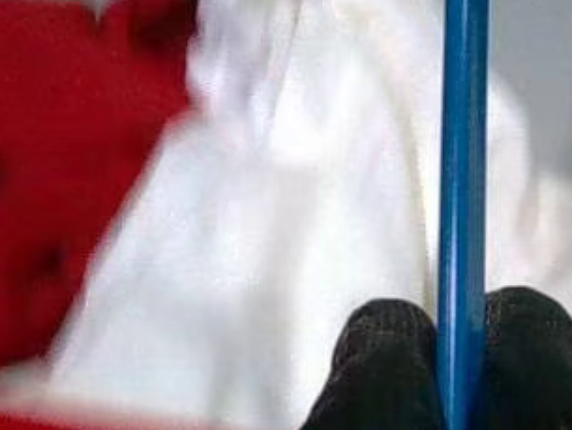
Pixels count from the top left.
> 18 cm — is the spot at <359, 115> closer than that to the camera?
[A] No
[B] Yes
[A]
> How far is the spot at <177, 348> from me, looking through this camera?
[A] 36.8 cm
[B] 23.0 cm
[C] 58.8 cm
[B]
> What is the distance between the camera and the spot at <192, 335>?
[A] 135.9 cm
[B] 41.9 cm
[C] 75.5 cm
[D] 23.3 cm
[D]
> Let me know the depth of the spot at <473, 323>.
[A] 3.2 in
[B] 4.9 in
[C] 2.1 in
[A]
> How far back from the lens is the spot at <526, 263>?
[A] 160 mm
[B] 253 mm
[B]
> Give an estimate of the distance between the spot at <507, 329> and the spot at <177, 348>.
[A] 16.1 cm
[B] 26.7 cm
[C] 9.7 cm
[A]
